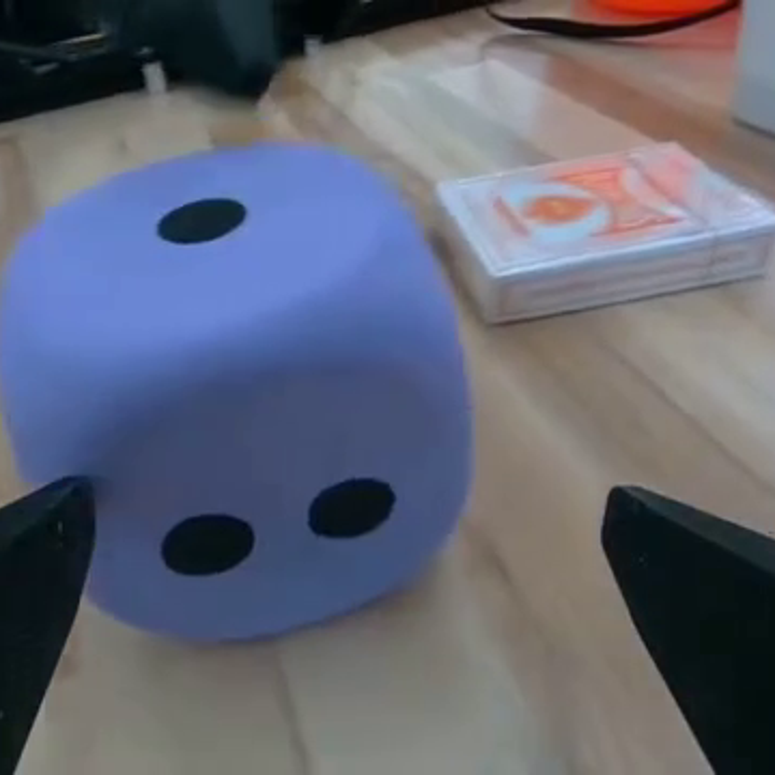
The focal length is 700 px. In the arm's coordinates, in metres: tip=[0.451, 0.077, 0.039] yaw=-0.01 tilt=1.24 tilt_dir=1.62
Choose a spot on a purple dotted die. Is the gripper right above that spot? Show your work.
Purple dotted die: pixel (231, 354)
Spot straight below the gripper: (383, 680)
Gap right in the image: about -0.014 m
Gap up in the image: about 0.011 m
Image right, in the arm's axes = (cos(yaw), sin(yaw)) = (cos(-0.01), sin(-0.01)) = (1.000, -0.010)
Image up, in the arm's axes = (-sin(yaw), cos(yaw)) = (0.010, 1.000)
Move = gap right * image right + gap up * image up = -0.014 * (1.000, -0.010) + 0.011 * (0.010, 1.000) = (-0.014, 0.011) m
Goal = tip + move = (0.451, 0.077) + (-0.014, 0.011) = (0.437, 0.088) m
Distance to move = sqrt((-0.014)^2 + 0.011^2) = 0.018 m
Lined up (within 0.02 m)? 0.018 < 0.02, so yes
